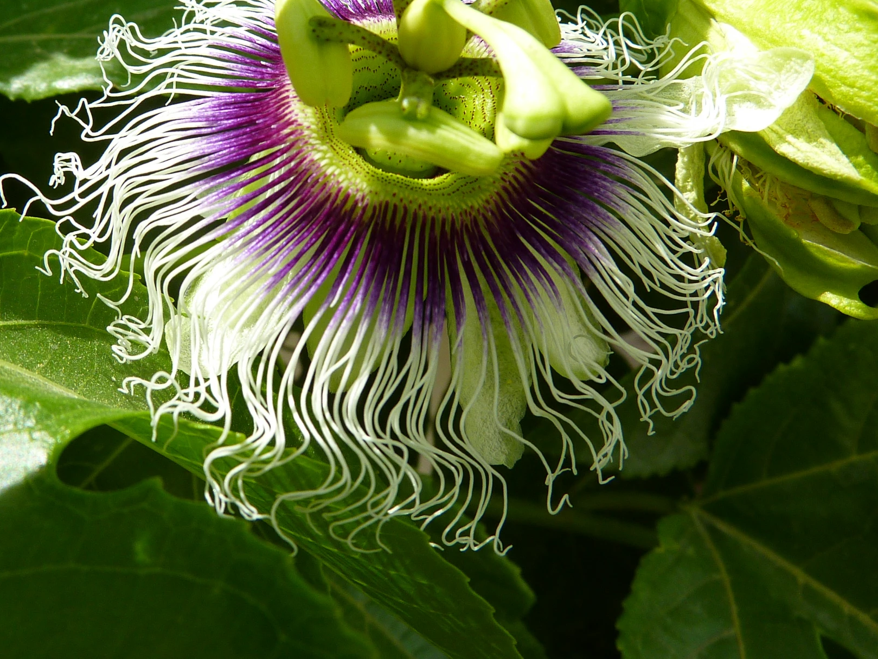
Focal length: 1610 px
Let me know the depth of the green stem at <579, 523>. 16.9 centimetres
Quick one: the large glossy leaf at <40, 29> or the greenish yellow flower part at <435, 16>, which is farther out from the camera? the large glossy leaf
